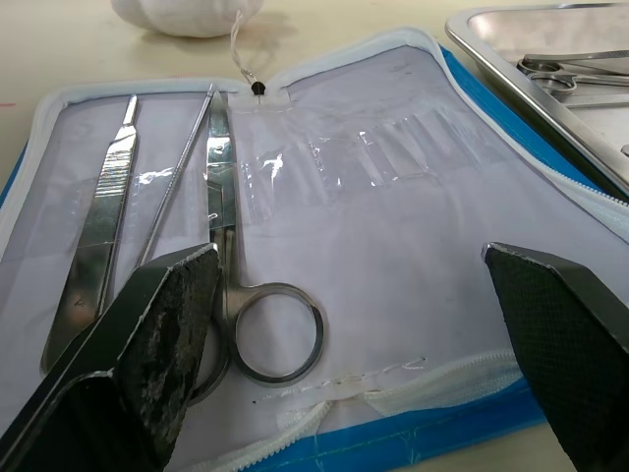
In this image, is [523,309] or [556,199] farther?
[556,199]

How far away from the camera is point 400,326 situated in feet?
0.315

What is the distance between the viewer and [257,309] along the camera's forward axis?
0.327ft

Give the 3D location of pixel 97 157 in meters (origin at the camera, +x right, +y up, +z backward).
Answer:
(-0.077, 0.027, -0.134)

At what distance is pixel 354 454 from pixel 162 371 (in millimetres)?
41

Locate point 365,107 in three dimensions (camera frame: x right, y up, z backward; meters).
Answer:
(0.020, 0.050, -0.154)

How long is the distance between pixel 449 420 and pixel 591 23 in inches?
9.67

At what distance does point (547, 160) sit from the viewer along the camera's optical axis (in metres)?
0.125

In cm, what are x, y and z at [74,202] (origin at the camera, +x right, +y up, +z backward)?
(-7.6, 1.0, -12.0)

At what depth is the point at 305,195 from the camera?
0.122 meters

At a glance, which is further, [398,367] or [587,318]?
[398,367]

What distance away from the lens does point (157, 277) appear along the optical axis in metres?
0.070

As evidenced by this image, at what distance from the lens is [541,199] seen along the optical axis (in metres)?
0.115

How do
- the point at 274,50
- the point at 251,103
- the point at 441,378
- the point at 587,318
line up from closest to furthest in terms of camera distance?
1. the point at 587,318
2. the point at 441,378
3. the point at 251,103
4. the point at 274,50

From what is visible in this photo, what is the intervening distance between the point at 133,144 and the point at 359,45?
111 millimetres

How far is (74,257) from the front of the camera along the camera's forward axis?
0.105 meters

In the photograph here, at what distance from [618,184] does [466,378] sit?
0.083m

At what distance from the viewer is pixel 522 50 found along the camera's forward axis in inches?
8.33

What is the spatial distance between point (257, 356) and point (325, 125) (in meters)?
0.092

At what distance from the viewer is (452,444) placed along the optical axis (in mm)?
77

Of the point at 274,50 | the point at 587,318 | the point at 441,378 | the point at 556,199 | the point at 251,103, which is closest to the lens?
the point at 587,318

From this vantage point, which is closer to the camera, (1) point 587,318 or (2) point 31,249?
(1) point 587,318

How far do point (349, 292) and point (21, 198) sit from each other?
0.344 ft
